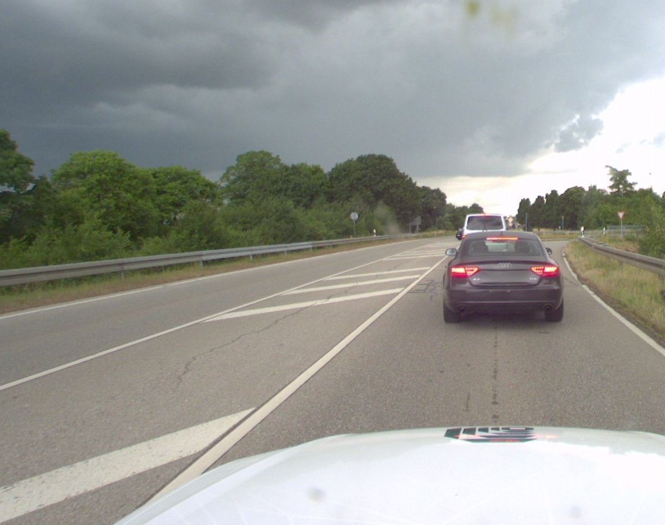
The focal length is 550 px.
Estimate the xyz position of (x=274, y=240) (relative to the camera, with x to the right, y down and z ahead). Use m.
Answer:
(-2.73, -1.20, 31.27)

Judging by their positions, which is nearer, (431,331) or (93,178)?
(431,331)

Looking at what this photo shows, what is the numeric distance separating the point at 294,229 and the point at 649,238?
26.3 meters

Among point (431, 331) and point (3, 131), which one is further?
point (3, 131)

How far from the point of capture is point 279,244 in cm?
3184

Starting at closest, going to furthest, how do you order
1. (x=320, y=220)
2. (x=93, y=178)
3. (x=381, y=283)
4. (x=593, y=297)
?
1. (x=593, y=297)
2. (x=381, y=283)
3. (x=320, y=220)
4. (x=93, y=178)

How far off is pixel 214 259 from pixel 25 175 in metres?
27.5

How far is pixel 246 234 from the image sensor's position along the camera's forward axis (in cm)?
2849

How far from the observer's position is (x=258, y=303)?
37.7 ft

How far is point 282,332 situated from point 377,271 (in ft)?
34.5

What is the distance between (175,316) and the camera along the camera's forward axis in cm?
1050

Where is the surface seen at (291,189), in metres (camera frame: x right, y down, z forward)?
(-4.28, -8.84, 70.30)

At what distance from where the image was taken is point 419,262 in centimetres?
2250

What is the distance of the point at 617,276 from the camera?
11463 millimetres

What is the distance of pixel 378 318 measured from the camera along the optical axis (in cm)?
900

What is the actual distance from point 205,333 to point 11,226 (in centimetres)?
4549

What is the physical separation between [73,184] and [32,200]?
867cm

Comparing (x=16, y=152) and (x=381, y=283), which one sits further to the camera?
(x=16, y=152)

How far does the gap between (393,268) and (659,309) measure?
12996mm

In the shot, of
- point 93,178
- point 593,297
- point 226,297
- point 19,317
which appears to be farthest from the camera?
point 93,178

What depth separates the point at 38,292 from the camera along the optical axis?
50.9ft

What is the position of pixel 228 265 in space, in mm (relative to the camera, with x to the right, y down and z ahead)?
(-3509, 42, 22120)

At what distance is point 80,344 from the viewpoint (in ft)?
27.8
